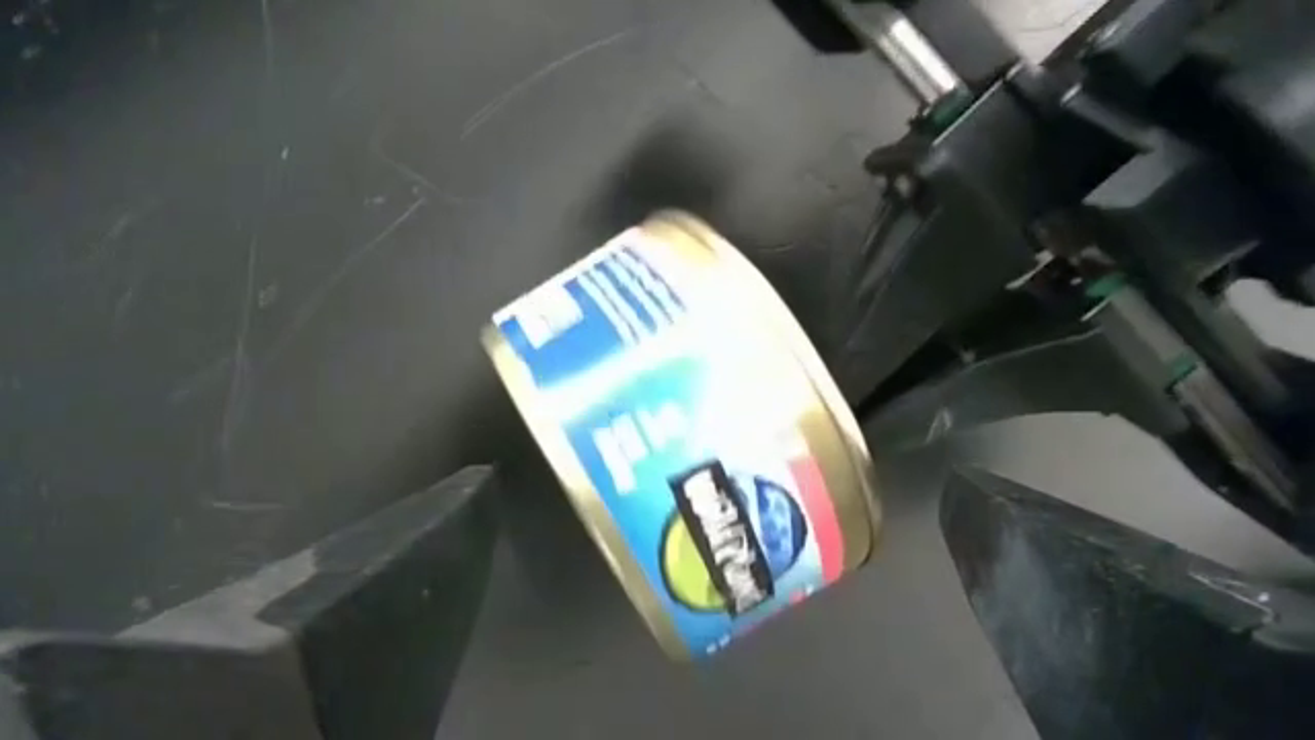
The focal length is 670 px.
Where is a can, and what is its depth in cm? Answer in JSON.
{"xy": [660, 366], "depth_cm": 10.9}
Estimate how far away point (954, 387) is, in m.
0.139
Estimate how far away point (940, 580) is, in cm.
20.5
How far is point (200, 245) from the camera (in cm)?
16.1
